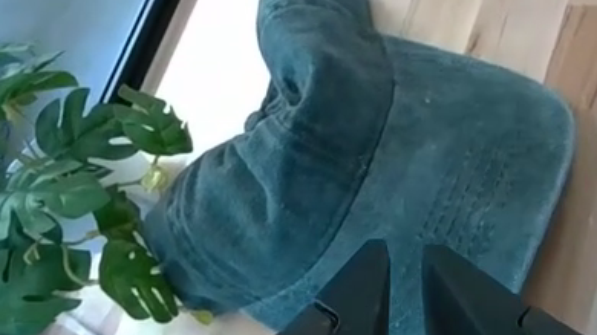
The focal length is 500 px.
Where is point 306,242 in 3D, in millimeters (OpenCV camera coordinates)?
(5, 34, 227)

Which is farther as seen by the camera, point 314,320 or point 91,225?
point 91,225

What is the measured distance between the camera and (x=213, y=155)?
265 mm

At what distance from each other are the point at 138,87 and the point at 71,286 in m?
0.219

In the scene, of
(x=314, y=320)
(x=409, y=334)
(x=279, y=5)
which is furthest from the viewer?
(x=279, y=5)

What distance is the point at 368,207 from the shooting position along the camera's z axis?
0.217 meters

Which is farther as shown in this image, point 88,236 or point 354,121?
point 88,236

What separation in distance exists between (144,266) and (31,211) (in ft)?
0.199

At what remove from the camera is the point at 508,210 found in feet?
0.597

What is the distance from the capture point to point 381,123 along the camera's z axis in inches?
8.85

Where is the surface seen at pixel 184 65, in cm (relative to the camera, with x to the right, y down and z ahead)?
(-9.1, -8.4, 42.5)

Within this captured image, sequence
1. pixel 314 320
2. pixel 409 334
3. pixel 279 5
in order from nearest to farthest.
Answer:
1. pixel 314 320
2. pixel 409 334
3. pixel 279 5

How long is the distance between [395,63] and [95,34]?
2.679m

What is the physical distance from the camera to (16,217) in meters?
0.270

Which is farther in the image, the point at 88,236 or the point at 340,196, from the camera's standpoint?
the point at 88,236

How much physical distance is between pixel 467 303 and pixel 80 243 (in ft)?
0.810

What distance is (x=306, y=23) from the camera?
248 mm

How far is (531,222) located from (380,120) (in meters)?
0.082

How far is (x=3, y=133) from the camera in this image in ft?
1.027

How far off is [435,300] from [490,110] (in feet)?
0.479

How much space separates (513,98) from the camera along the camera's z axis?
0.210 meters

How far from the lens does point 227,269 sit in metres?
0.251

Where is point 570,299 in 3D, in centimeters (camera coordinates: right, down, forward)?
(11.2, 5.4, 18.9)
